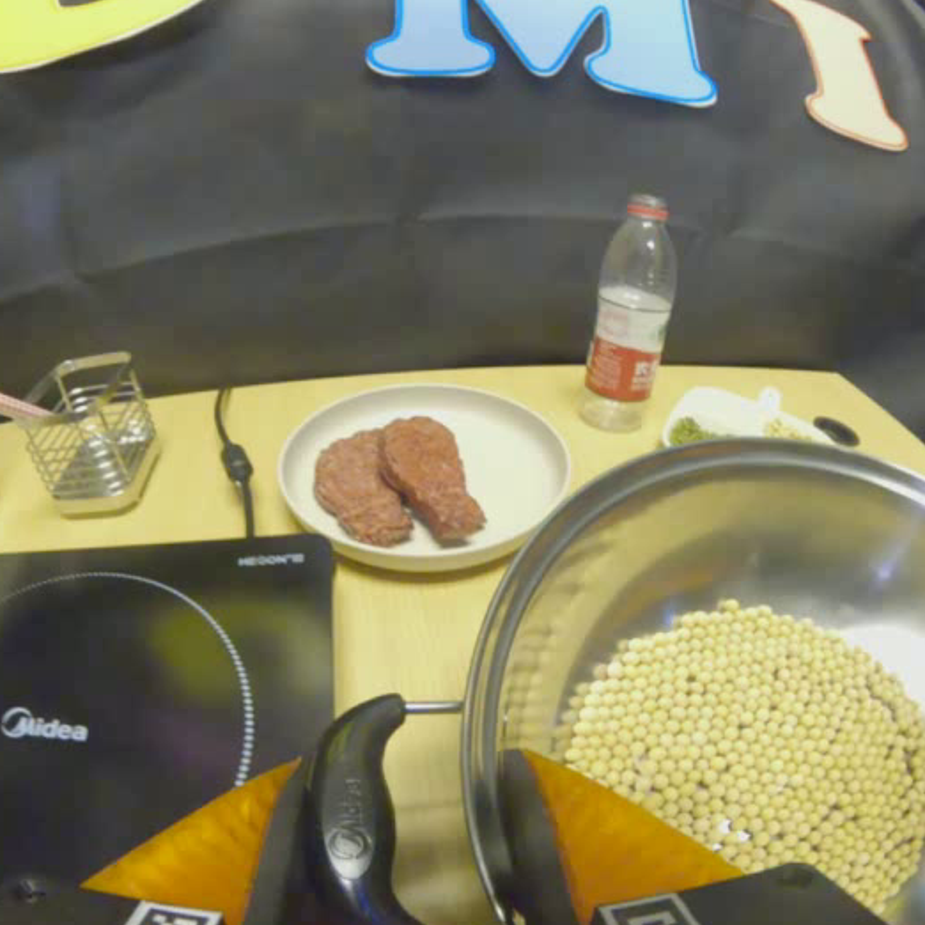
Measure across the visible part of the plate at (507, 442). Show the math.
Physical size ~ 22.0 cm
Edges: (279, 477), (569, 477)
Size in the image = 569 - 279 = 290 px
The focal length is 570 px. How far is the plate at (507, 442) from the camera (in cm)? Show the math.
Depth = focal length * physical size / size in the image = 570 * 22.0 / 290 = 43.2 cm
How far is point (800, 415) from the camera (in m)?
0.49
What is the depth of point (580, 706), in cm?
20.6
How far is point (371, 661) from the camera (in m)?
0.32
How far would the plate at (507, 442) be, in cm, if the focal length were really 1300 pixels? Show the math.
Depth = focal length * physical size / size in the image = 1300 * 22.0 / 290 = 98.6 cm
